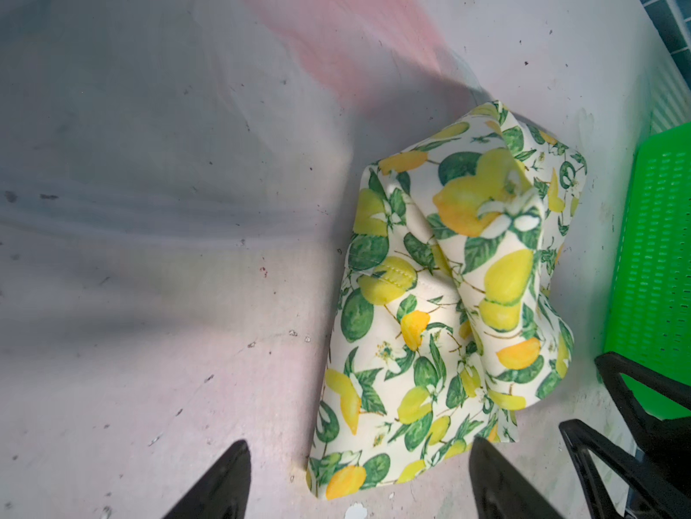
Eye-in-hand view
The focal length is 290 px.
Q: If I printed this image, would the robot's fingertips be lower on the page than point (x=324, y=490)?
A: No.
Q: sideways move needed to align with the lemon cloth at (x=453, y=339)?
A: Close to 0.053 m right.
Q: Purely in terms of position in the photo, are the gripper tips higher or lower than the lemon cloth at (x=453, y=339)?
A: The gripper tips are lower in the photo.
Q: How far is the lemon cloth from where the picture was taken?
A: About 0.160 m from the camera.
